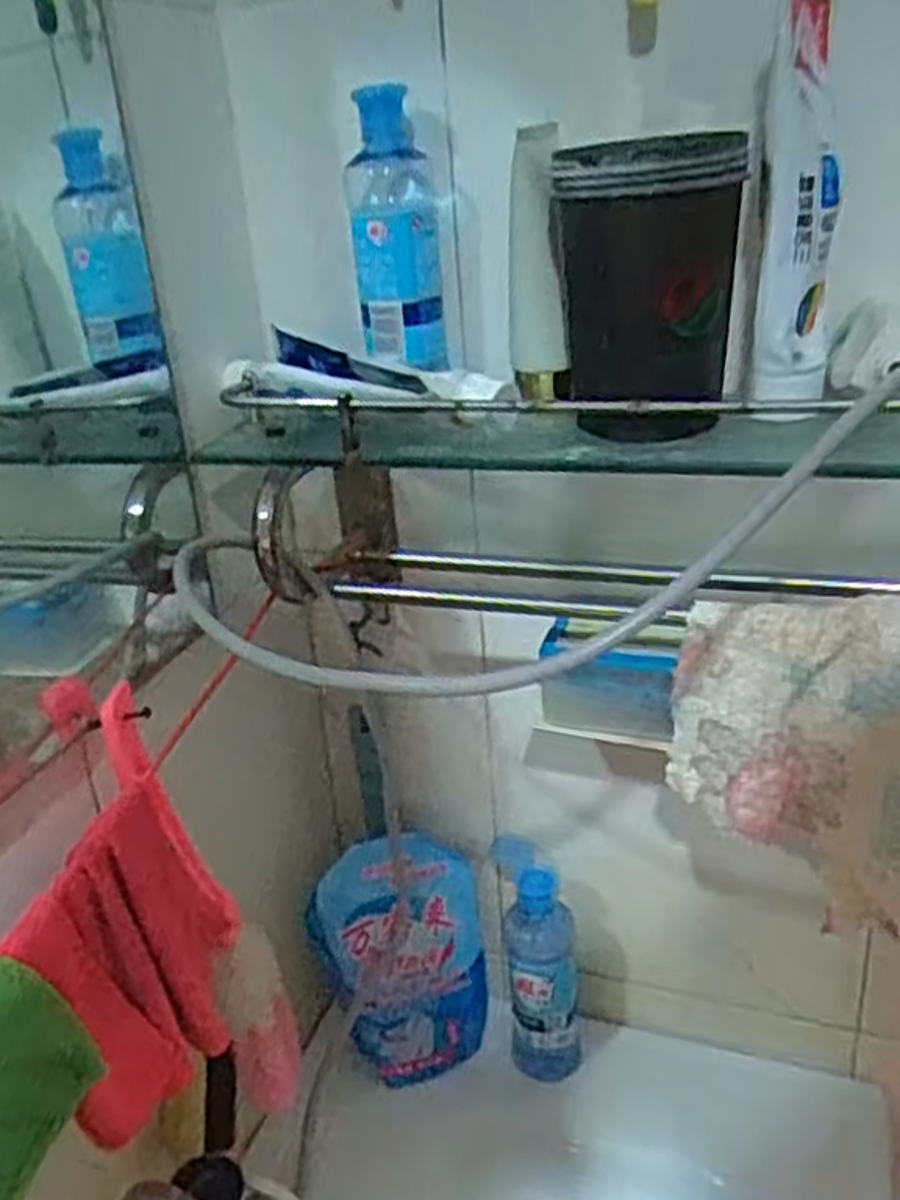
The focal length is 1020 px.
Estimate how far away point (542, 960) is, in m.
0.709
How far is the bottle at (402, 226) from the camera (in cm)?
57.8
